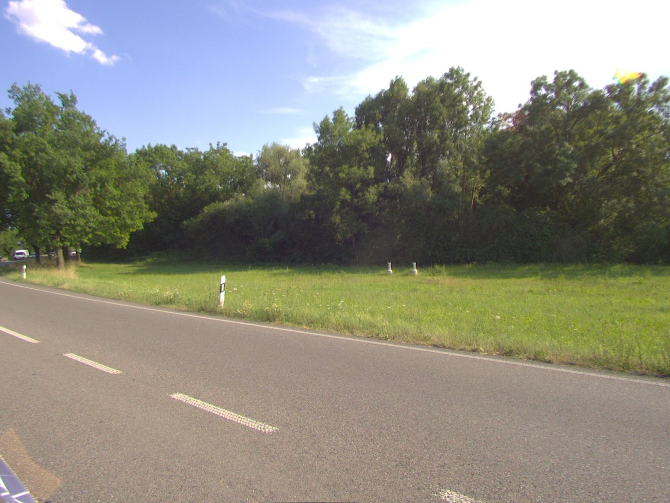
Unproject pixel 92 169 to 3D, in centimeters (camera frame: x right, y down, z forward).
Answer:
(-2272, -747, 3817)

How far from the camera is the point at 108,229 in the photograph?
38953 mm

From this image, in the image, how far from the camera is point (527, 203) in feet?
127

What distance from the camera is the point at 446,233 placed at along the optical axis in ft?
123

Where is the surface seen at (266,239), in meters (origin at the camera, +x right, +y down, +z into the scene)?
(-8.11, -1.37, 49.39)

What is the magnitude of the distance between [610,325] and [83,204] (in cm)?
3649

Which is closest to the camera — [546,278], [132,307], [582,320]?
[582,320]

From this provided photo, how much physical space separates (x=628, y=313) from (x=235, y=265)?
4149 centimetres

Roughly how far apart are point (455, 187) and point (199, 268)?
29052 millimetres

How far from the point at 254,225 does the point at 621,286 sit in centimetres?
3896

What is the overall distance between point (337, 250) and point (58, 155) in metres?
27.6

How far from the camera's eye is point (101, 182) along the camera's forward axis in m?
37.9

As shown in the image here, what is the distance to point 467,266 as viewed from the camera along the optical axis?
32439mm

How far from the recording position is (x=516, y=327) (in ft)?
30.9

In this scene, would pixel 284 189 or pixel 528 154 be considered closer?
pixel 528 154

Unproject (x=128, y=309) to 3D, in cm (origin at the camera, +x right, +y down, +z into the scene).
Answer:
(-626, 172, 1240)

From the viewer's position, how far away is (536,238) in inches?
1409

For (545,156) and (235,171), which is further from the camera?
(235,171)

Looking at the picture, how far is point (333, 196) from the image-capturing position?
40.1m

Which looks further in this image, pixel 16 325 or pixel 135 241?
pixel 135 241

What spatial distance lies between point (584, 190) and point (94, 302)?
34.2 meters

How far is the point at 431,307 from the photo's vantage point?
13518 mm

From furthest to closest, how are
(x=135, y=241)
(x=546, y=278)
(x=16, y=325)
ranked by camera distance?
1. (x=135, y=241)
2. (x=546, y=278)
3. (x=16, y=325)
